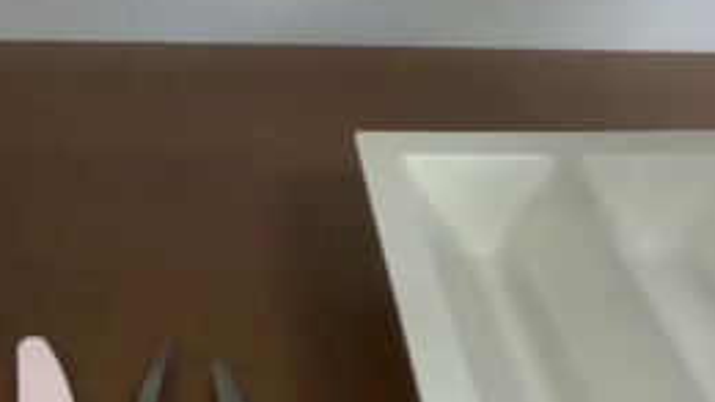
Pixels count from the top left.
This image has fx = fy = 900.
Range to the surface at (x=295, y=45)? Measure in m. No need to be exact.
0.62 m or so.
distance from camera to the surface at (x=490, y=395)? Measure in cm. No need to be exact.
Roughly 35 cm from the viewpoint.
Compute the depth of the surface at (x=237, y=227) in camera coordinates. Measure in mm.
About 430 mm from the camera.
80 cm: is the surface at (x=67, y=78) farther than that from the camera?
no
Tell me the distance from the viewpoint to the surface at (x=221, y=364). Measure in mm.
347 mm.
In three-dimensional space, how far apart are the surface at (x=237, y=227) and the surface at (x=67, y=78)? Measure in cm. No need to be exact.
That's roughly 20 cm.
